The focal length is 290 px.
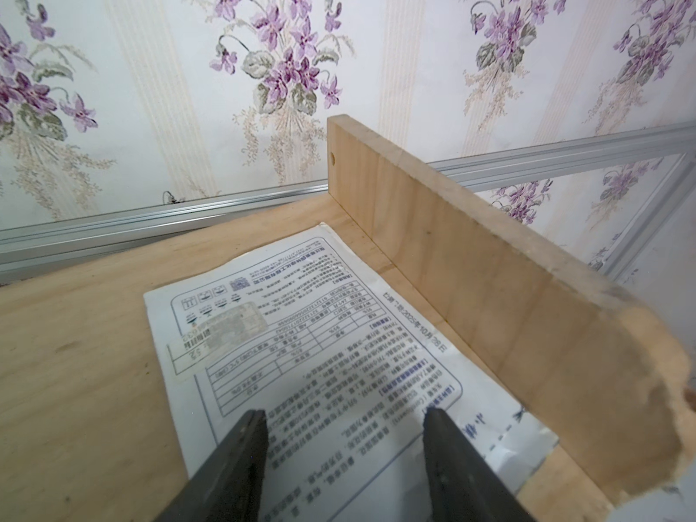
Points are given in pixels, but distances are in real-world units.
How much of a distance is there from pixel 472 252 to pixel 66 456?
0.506 feet

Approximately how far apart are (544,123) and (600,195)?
9.17 inches

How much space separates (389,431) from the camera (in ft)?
0.325

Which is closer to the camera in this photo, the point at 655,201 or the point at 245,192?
the point at 245,192

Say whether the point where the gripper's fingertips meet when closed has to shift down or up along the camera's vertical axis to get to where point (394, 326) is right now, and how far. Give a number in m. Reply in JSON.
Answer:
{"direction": "up", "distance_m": 0.023}

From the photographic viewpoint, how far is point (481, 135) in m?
0.369

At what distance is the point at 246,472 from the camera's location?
7.5 centimetres

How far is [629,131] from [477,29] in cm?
32.7

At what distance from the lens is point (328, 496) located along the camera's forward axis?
88 millimetres

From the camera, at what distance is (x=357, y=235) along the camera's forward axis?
0.594ft

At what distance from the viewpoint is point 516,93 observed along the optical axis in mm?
349

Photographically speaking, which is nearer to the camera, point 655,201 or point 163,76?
point 163,76

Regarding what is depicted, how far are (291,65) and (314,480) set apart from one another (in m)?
0.289

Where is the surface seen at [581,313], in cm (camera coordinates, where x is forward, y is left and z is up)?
(8.3, -6.6, -1.4)

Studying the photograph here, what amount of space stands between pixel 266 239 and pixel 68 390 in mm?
105

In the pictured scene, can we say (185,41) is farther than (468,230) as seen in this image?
Yes

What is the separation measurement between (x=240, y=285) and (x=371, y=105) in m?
0.241

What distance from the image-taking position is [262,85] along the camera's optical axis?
26.4 cm

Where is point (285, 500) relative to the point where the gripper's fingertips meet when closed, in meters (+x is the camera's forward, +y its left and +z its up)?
(-0.008, 0.018, -0.017)

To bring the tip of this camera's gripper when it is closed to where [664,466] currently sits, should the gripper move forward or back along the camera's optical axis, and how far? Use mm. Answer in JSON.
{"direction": "back", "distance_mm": 19}

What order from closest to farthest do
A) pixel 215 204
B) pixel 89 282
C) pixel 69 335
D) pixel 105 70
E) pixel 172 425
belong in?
pixel 172 425 → pixel 69 335 → pixel 89 282 → pixel 105 70 → pixel 215 204

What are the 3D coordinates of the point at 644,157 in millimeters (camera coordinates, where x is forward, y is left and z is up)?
(446, -451, 148)

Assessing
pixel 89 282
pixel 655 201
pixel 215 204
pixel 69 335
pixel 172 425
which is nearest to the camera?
pixel 172 425

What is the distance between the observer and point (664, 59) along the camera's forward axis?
0.377 m

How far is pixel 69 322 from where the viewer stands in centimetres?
13.1

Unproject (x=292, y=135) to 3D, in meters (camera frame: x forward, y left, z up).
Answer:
(0.299, 0.058, 0.121)

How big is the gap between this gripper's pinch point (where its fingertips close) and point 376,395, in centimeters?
1.6
